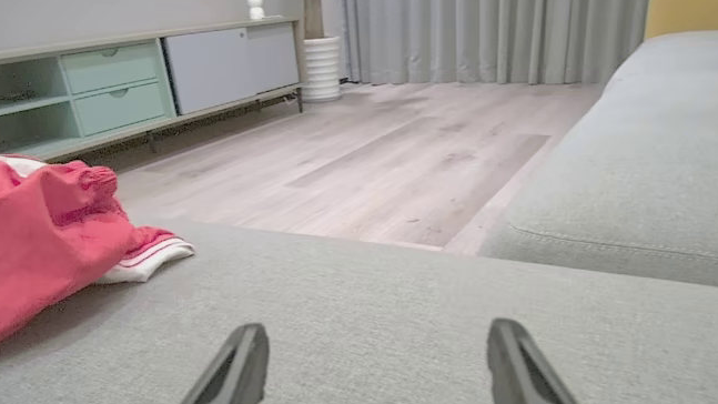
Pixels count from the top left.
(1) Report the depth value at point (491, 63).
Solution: 3744 mm
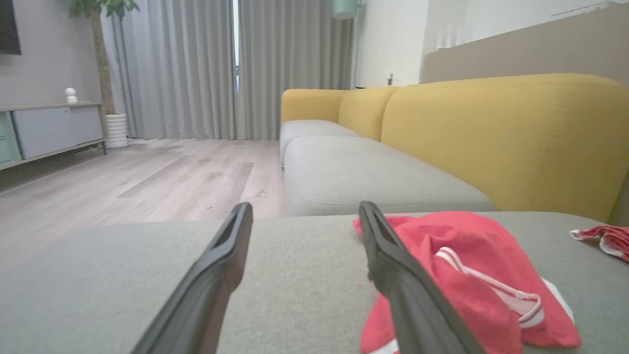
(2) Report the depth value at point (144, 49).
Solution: 3282 mm
